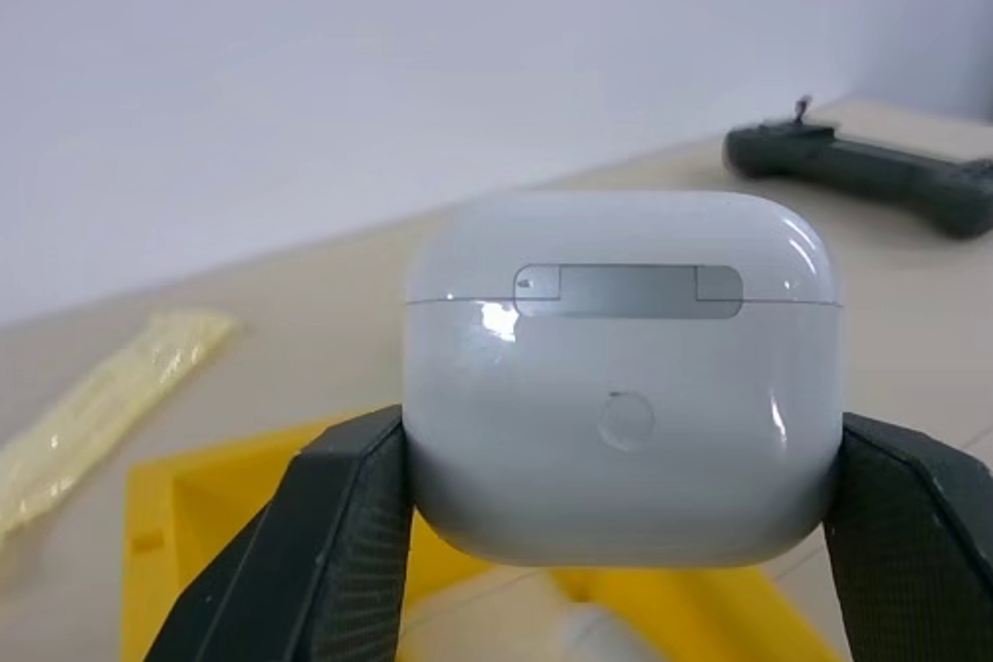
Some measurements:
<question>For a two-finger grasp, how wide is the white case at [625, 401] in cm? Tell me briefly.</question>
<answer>The estimated width of the white case at [625, 401] is 5.0 centimeters.</answer>
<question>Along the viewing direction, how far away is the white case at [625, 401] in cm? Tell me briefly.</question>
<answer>The z-distance from the camera to the white case at [625, 401] is 8.7 centimeters.</answer>
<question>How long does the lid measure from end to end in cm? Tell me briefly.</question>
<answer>At its longest, the lid measures roughly 4.8 centimeters.</answer>
